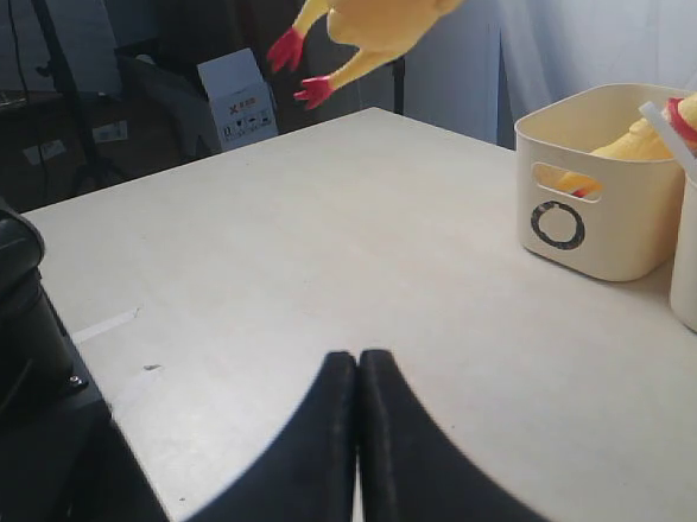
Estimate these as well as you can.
Input: How far is point 40,297 located from point 70,107 (cm)?
Output: 133.4
Input: Give me the range from the camera to point 226,62. (in cm)
Output: 174.7
Input: How far from point 226,62 is point 353,336 (cm)?
Output: 139.8
Input: Under 70 centimetres from the camera, point 40,297?
Output: yes
Input: Which would the camera see as farther away: point 70,107 or point 204,395?
Output: point 70,107
Input: How far does point 202,503 lie from the point of view of this shot (cm)?
Output: 43.6
Input: Is point 433,154 less than 40 centimetres away from where the picture was taken?
Output: no
